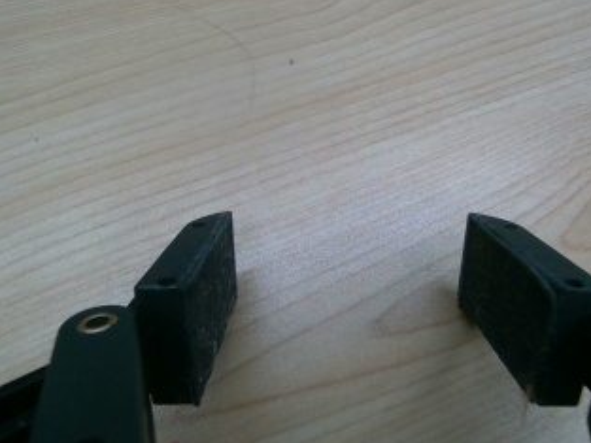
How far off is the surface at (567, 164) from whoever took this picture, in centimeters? 15.7 cm.
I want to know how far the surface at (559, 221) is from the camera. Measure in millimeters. 146 mm.
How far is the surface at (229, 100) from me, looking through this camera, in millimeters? 168 mm.
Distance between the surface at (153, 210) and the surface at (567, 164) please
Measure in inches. 6.2 in.
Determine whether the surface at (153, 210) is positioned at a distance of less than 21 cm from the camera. Yep.
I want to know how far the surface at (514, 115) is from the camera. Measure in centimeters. 16.7 cm.
